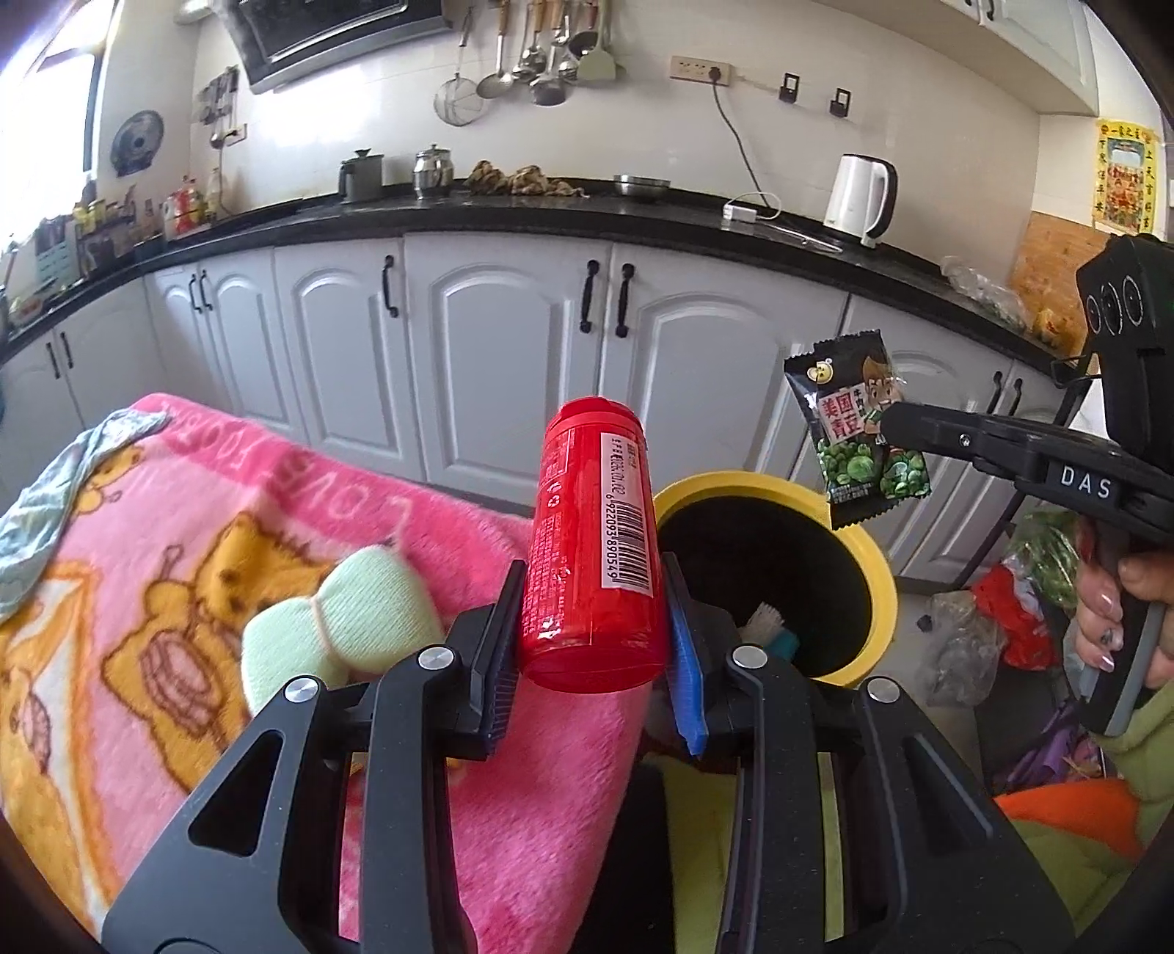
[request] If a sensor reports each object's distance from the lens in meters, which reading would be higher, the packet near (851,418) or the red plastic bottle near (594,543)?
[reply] the packet
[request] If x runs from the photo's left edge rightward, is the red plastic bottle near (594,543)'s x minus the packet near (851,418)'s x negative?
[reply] yes
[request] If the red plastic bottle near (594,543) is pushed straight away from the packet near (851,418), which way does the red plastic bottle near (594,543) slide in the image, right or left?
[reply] left
